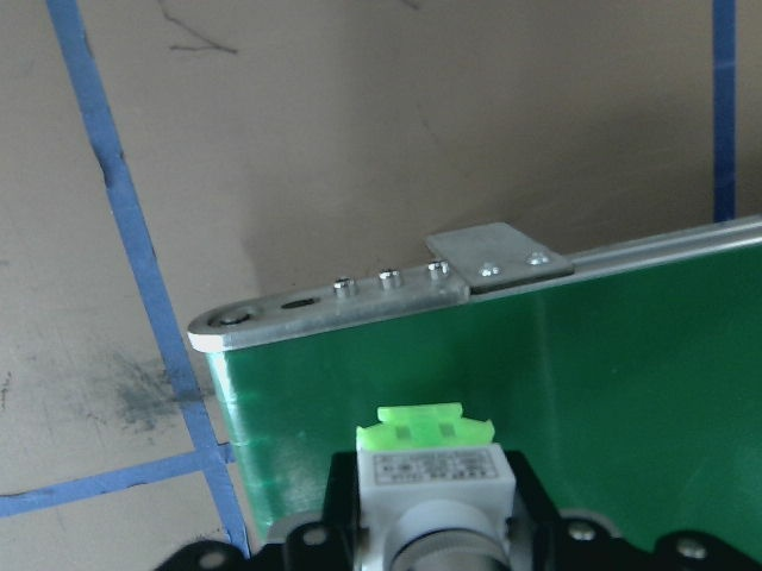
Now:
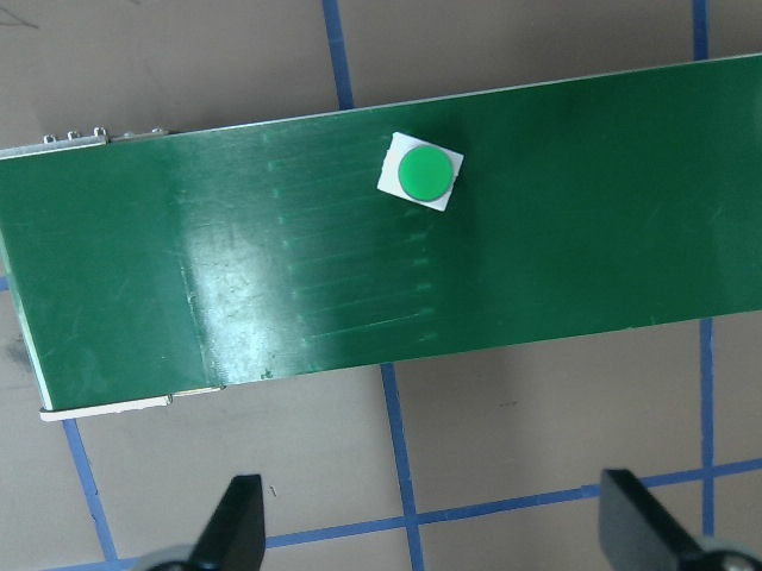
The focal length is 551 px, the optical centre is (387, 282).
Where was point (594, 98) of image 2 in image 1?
out of view
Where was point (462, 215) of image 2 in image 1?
out of view
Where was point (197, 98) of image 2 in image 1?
[498, 165]
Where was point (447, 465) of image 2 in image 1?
out of view
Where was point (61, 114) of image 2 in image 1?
[273, 201]
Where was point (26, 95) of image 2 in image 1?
[214, 172]
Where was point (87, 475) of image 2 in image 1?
out of view
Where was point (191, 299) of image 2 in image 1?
hidden
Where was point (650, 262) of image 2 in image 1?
out of view
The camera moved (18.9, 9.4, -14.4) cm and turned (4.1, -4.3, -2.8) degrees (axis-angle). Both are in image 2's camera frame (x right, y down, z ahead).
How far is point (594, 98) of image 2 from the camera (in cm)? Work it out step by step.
Same point in image 1: out of view, so can't triangulate
Depth ≈ 31.3 cm
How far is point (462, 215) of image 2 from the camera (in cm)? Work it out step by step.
Same point in image 1: out of view, so can't triangulate
Depth ≈ 32.3 cm
